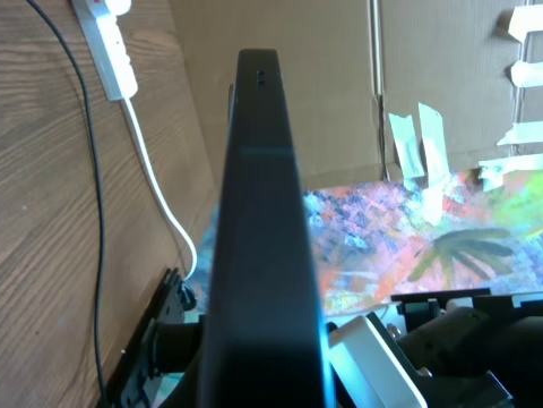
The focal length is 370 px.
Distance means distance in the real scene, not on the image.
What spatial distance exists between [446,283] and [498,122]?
0.48m

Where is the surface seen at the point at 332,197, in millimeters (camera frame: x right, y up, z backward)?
(161, 17, -996)

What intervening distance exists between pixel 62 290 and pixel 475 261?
3.450 ft

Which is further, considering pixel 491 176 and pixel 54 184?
pixel 491 176

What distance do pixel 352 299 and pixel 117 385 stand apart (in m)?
1.15

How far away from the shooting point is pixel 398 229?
102.5 centimetres

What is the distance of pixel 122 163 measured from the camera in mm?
515

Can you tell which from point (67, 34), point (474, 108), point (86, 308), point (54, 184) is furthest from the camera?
point (474, 108)

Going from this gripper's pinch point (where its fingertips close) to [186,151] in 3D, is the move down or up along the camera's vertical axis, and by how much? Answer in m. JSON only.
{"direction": "up", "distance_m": 0.148}

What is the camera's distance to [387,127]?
35.40 inches

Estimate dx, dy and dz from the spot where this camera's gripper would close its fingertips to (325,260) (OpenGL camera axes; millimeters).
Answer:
(161, -130, -988)

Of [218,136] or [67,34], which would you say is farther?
[218,136]

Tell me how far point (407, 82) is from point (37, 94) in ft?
2.47

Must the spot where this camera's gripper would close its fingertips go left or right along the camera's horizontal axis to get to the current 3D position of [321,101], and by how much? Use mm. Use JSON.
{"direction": "right", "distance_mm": 123}

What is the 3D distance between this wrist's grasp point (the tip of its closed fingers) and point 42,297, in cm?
32.7

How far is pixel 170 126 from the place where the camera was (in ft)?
2.36

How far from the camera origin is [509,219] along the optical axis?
99.0cm

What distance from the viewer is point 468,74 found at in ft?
2.75

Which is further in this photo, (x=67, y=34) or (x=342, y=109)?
(x=342, y=109)

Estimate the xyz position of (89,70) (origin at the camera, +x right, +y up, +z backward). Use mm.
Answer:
(-235, 172, -464)

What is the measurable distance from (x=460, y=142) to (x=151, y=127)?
0.72 metres

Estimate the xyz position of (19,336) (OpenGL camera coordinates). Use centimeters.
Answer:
(-21.7, -11.4, -30.6)

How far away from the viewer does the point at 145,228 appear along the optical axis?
0.56 m

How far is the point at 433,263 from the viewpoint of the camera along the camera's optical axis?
1.07 m

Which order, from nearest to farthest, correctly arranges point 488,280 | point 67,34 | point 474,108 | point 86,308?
point 86,308, point 67,34, point 474,108, point 488,280

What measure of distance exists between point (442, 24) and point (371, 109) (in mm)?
223

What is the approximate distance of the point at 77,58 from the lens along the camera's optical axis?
440 mm
